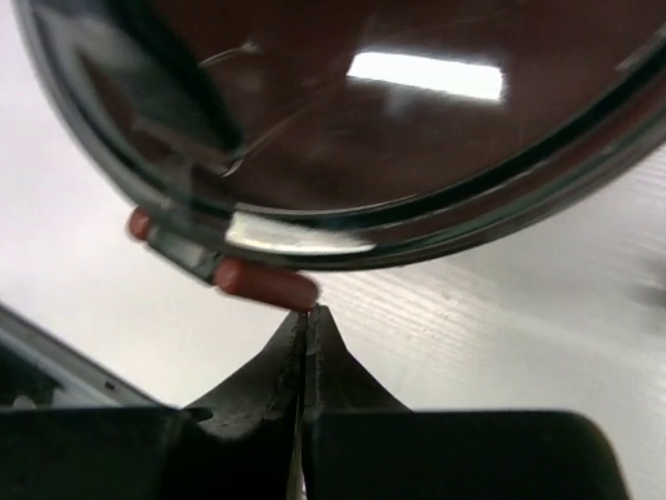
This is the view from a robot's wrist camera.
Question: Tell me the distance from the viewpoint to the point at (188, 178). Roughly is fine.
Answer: I'd estimate 9 cm.

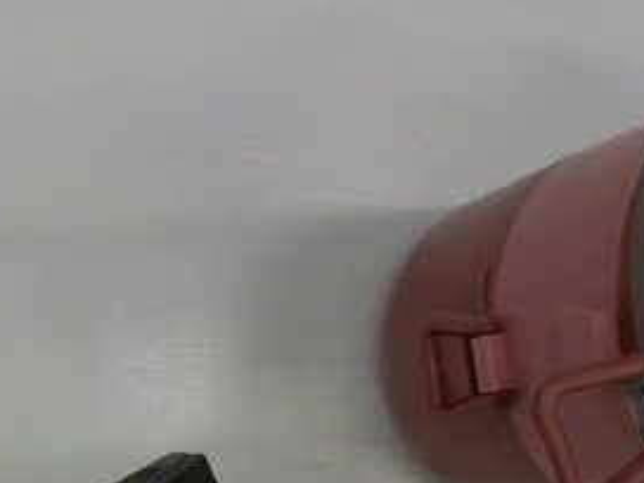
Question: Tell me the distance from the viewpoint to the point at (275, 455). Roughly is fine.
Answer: I'd estimate 36 cm.

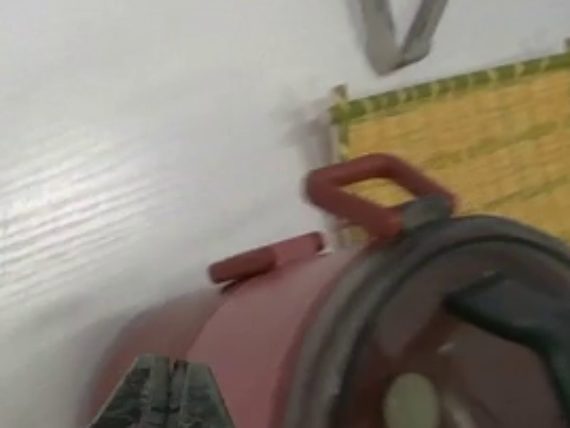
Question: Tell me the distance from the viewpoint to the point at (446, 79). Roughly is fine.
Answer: I'd estimate 49 cm.

